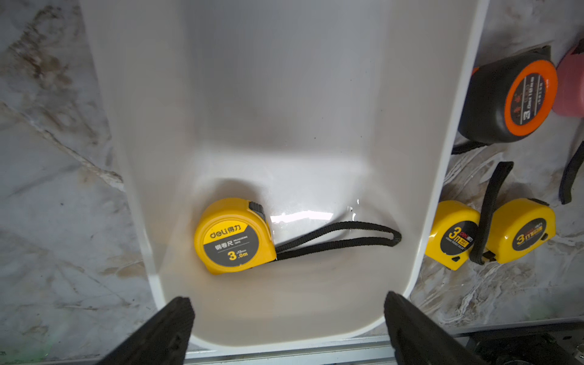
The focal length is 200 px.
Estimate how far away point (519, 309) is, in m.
0.273
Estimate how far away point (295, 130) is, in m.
0.157
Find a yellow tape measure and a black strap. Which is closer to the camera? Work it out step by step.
Yellow tape measure: pixel (512, 231), depth: about 19.0 cm
Black strap: pixel (363, 241), depth: about 16.4 cm
Compare the depths: 16.4 < 19.0
Answer: black strap
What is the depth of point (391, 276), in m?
0.146
